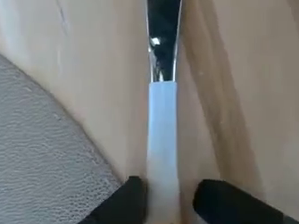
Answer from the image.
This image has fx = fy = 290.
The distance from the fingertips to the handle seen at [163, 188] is 0.7 inches.
